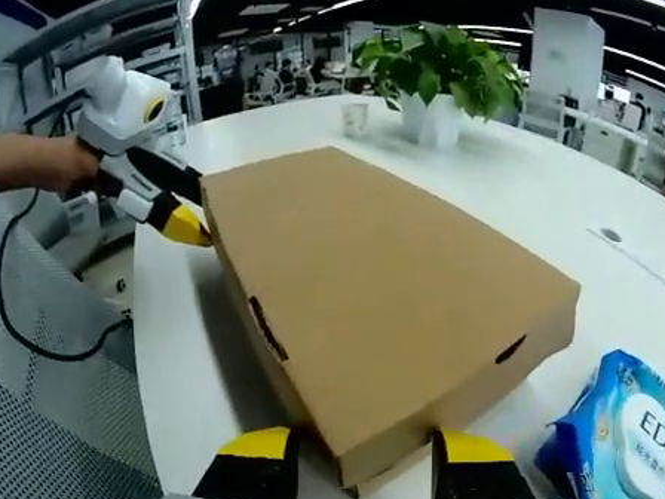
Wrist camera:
depth check: the spot at (509,334) vs the spot at (106,284), which is farther

The spot at (106,284)

Based on this photo, what's the distance between the spot at (426,242) and the spot at (164,222), in inches?

Approx. 8.2 inches

Are the camera and the spot at (233,317) separated by more than 5 inches? (yes/no)

Yes

